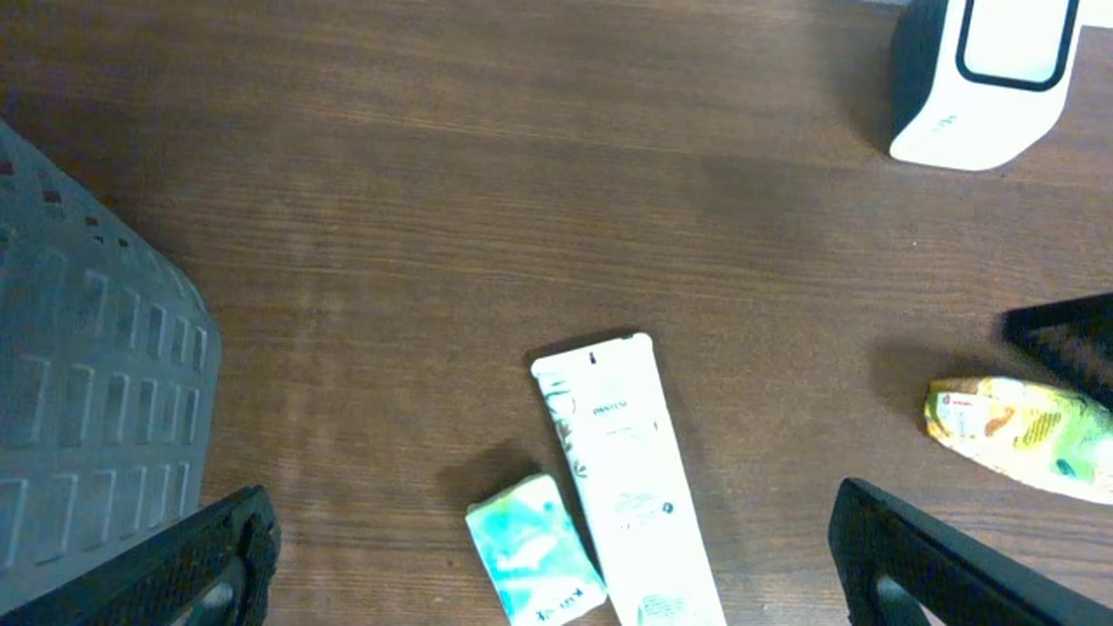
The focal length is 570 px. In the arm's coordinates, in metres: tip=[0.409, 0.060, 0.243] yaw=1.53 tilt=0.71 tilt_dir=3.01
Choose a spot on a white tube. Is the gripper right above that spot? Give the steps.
White tube: pixel (618, 470)
Going straight down, the gripper lands at: (523, 476)
Gap right in the picture ≈ 0.054 m
Gap up in the picture ≈ 0.004 m
Picture right, in the arm's axes = (cos(yaw), sin(yaw)) = (cos(1.53), sin(1.53)) = (0.041, 0.999)
Picture up, in the arm's axes = (-sin(yaw), cos(yaw)) = (-0.999, 0.041)
Move = gap right * picture right + gap up * picture up = 0.054 * (0.041, 0.999) + 0.004 * (-0.999, 0.041) = (-0.002, 0.054) m
Target = tip + move = (0.409, 0.060) + (-0.002, 0.054) = (0.407, 0.114) m
Distance to move = sqrt((-0.002)^2 + 0.054^2) = 0.054 m
Lined up (within 0.02 m)? 0.054 >= 0.02, so no
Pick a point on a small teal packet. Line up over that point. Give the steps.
Small teal packet: pixel (531, 548)
Going straight down, the gripper lands at: (523, 476)
Gap right in the picture ≈ 0.006 m
Gap up in the picture ≈ -0.038 m
Picture right, in the arm's axes = (cos(yaw), sin(yaw)) = (cos(1.53), sin(1.53)) = (0.041, 0.999)
Picture up, in the arm's axes = (-sin(yaw), cos(yaw)) = (-0.999, 0.041)
Move = gap right * picture right + gap up * picture up = 0.006 * (0.041, 0.999) + (-0.038) * (-0.999, 0.041) = (0.038, 0.004) m
Target = tip + move = (0.409, 0.060) + (0.038, 0.004) = (0.447, 0.064) m
Distance to move = sqrt(0.038^2 + 0.004^2) = 0.038 m
Lined up before moving (within 0.02 m)? 0.038 >= 0.02, so no
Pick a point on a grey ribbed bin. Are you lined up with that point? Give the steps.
Grey ribbed bin: pixel (87, 400)
Going straight down, the gripper lands at: (523, 476)
Gap right in the picture ≈ -0.160 m
Gap up in the picture ≈ 0.027 m
Picture right, in the arm's axes = (cos(yaw), sin(yaw)) = (cos(1.53), sin(1.53)) = (0.041, 0.999)
Picture up, in the arm's axes = (-sin(yaw), cos(yaw)) = (-0.999, 0.041)
Move = gap right * picture right + gap up * picture up = -0.160 * (0.041, 0.999) + 0.027 * (-0.999, 0.041) = (-0.034, -0.159) m
Target = tip + move = (0.409, 0.060) + (-0.034, -0.159) = (0.375, -0.099) m
Distance to move = sqrt((-0.034)^2 + (-0.159)^2) = 0.163 m
Lined up (within 0.02 m)? 0.163 >= 0.02, so no
